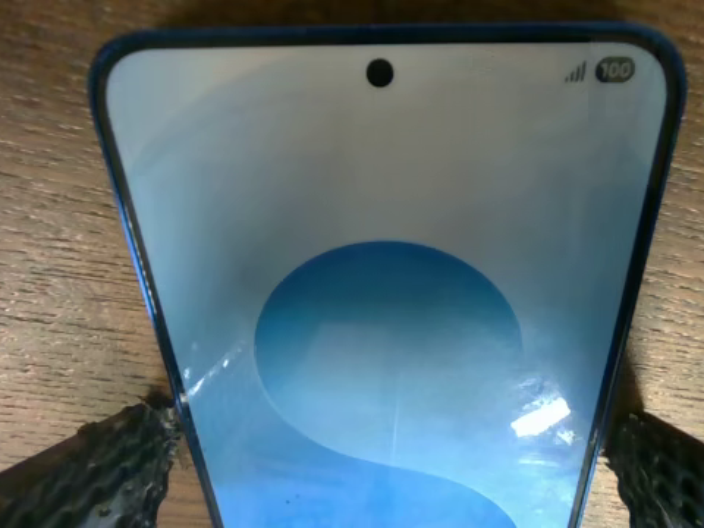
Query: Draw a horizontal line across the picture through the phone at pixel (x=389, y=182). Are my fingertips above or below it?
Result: Below.
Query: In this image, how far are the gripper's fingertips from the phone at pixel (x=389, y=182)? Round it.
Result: 5 cm.
